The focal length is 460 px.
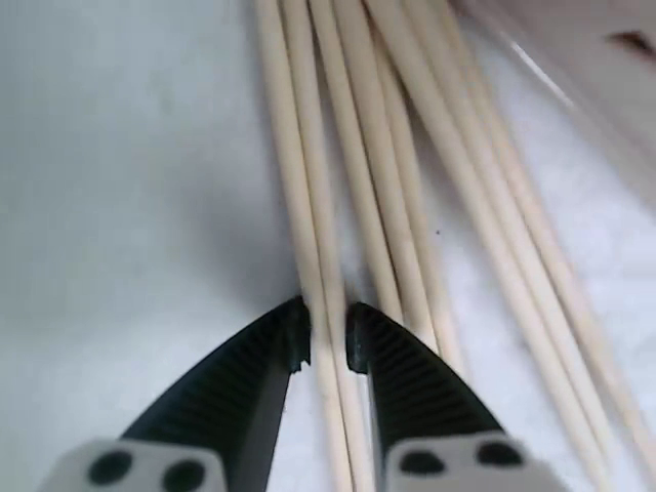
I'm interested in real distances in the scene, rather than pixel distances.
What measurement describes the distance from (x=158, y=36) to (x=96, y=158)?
0.138 ft

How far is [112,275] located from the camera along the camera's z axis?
6.14 inches

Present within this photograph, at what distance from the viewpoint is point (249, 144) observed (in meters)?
0.147

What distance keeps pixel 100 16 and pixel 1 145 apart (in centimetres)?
5.0

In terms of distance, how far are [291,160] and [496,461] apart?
9.1 cm

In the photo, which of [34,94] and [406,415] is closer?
[406,415]

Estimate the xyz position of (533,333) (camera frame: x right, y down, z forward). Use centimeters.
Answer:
(6.1, 2.7, 14.4)

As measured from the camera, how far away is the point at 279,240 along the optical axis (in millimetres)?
156

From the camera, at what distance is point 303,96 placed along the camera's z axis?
12.9 centimetres

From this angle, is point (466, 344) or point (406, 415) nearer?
point (406, 415)

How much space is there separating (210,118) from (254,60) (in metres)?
0.022

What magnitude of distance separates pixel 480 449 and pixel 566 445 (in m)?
0.110

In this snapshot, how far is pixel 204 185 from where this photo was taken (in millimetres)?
150

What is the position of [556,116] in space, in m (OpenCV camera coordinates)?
(0.064, -0.038, 0.136)

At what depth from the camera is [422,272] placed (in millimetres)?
143

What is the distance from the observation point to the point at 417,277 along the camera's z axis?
0.141 meters

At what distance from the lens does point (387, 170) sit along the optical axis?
0.133m

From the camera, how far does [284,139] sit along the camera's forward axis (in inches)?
5.13

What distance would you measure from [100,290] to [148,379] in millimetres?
37

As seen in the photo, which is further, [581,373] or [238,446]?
[581,373]

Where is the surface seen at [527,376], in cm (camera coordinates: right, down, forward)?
(6.4, 4.5, 15.9)
